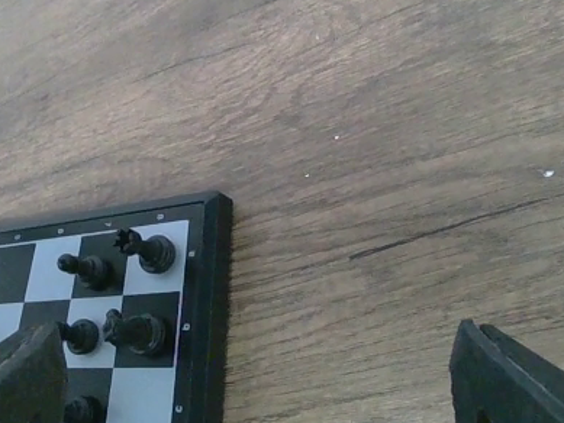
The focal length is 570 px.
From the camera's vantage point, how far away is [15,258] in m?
0.298

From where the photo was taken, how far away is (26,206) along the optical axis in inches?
13.14

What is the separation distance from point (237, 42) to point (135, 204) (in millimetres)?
108

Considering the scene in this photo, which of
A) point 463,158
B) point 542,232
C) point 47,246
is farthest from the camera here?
point 47,246

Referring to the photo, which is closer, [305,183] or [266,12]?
[305,183]

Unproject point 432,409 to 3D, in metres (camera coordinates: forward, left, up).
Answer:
(0.209, -0.053, -0.069)

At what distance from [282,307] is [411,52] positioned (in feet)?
0.426

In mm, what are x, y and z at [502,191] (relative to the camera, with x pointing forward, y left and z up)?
(223, -85, 8)

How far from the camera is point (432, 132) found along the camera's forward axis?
243 mm

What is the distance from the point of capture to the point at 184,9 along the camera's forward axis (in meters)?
0.336

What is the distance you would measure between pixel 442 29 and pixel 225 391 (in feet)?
0.613

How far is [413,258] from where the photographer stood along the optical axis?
22.9cm

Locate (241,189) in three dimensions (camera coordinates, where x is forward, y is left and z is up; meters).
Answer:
(0.274, 0.020, 0.011)

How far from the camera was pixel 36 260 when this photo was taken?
0.291 metres

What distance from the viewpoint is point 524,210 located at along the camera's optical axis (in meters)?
0.218

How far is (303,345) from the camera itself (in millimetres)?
236

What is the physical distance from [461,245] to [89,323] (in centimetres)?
16.5

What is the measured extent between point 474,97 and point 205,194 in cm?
12.6

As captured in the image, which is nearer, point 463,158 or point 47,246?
point 463,158

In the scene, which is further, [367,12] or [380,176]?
[367,12]

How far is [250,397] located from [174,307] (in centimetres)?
4.9

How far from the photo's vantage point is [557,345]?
20.0 centimetres

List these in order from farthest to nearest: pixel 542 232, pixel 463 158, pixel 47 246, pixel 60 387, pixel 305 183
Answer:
pixel 47 246, pixel 305 183, pixel 463 158, pixel 542 232, pixel 60 387
